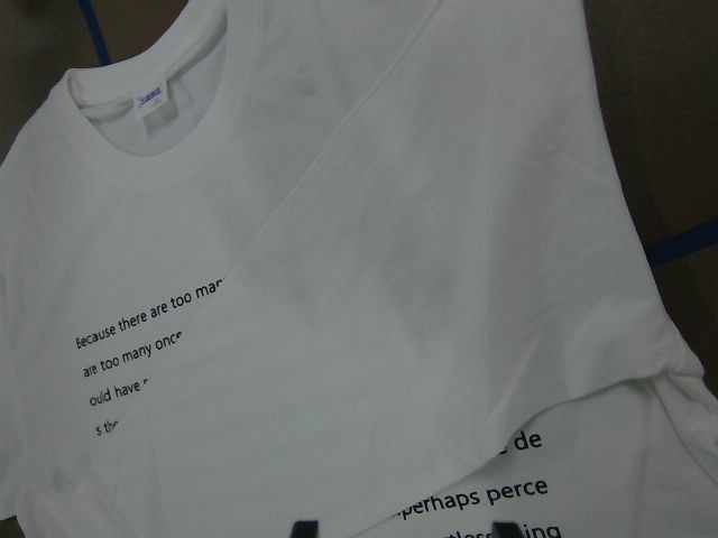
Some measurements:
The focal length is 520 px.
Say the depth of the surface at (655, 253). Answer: Roughly 0.242 meters
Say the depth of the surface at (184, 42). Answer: Roughly 0.350 meters
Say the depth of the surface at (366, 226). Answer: Roughly 0.298 meters
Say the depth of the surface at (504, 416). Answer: Roughly 0.267 meters
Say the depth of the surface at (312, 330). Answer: Roughly 0.313 meters
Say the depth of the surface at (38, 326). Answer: Roughly 0.419 meters
